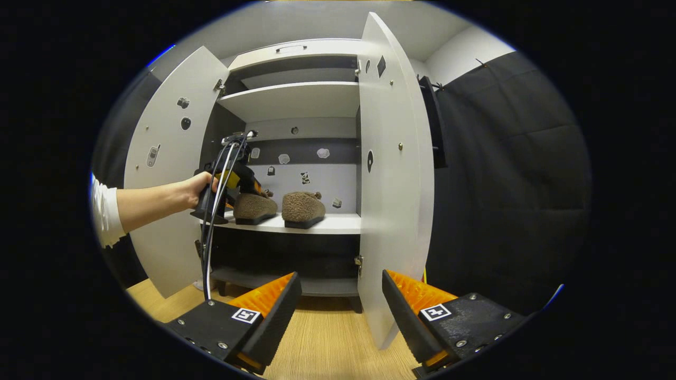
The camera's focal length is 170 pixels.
<question>By how much does the camera's distance to the surface at (295, 159) exceed its distance to the surface at (287, 215) in inches? Answer in JSON.</question>
<answer>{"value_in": 12.1}</answer>
<question>I'm trying to figure out if the surface at (429, 178) or the surface at (351, 321) is closer to the camera. Which? Answer in JSON.</question>
<answer>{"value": "surface at (429, 178)"}</answer>
<question>The surface at (307, 199) vs the surface at (331, 176): is the first one nearer the camera? Answer in JSON.</question>
<answer>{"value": true}</answer>
<question>What depth does the camera see the surface at (471, 168) at in inches? Answer in JSON.</question>
<answer>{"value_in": 27.2}</answer>
